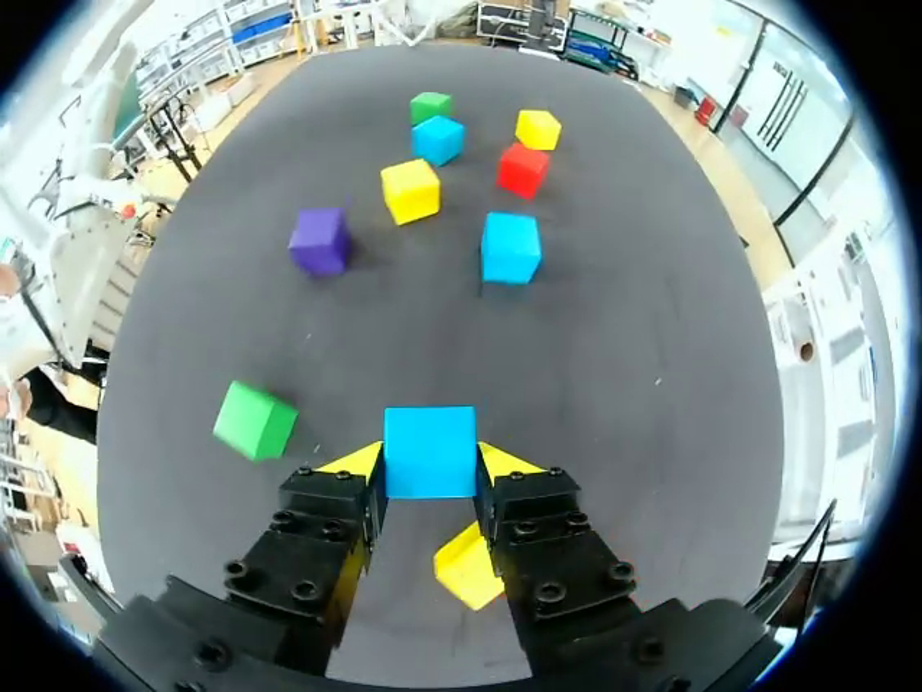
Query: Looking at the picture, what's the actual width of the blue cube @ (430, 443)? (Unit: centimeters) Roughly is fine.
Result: 3
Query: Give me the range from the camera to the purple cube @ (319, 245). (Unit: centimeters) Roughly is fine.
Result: 16
